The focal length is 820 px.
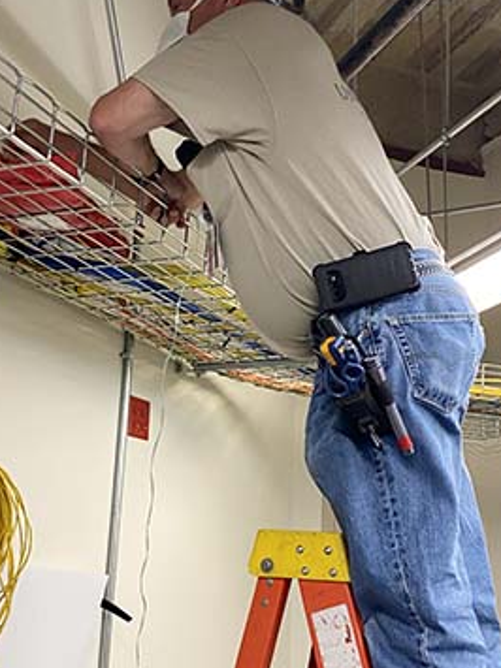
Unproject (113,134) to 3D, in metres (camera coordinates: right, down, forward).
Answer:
(-0.21, -0.31, 1.27)

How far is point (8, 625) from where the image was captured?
1589 millimetres

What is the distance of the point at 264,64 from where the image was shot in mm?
1267

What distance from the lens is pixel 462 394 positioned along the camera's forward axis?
3.80ft

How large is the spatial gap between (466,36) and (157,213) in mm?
1945

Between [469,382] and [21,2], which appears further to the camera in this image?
[21,2]

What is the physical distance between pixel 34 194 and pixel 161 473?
1.03 m

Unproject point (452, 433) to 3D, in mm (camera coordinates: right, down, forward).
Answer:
(282, 140, 1148)

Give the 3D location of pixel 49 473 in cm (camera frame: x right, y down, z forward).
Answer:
(-45, 31, 180)

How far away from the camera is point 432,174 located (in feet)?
11.3

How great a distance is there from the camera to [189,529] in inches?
89.4

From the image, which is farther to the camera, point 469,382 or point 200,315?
point 200,315

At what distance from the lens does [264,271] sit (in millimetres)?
1252

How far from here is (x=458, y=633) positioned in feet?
3.36

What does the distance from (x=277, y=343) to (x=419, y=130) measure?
2446mm

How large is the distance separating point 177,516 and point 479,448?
1.25 m

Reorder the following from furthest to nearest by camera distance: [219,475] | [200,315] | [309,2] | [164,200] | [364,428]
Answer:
1. [309,2]
2. [219,475]
3. [200,315]
4. [164,200]
5. [364,428]

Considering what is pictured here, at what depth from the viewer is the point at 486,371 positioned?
2.72 meters

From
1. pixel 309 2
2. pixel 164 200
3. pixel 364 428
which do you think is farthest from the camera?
pixel 309 2

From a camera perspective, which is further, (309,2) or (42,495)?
(309,2)

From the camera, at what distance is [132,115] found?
4.07 ft

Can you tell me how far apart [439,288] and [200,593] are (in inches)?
55.6

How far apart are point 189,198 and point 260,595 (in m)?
0.78
